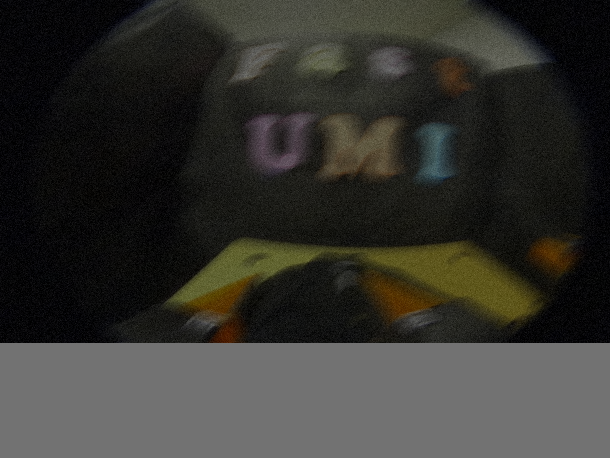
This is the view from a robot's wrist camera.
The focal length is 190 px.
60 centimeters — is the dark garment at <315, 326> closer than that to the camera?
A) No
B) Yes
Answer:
B)
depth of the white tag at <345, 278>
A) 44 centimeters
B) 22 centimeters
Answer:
A)
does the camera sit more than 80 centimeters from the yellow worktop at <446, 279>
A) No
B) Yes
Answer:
A)
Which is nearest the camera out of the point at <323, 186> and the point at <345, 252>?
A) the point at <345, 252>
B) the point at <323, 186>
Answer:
A)
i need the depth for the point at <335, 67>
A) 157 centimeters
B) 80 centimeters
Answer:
B)
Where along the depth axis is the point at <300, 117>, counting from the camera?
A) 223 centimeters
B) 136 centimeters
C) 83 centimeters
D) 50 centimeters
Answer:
C)
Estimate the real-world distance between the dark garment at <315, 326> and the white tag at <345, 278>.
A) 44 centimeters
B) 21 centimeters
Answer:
B)
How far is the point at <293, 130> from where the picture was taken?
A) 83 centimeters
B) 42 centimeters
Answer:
A)
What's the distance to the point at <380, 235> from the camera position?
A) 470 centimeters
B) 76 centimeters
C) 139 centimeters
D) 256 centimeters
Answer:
B)
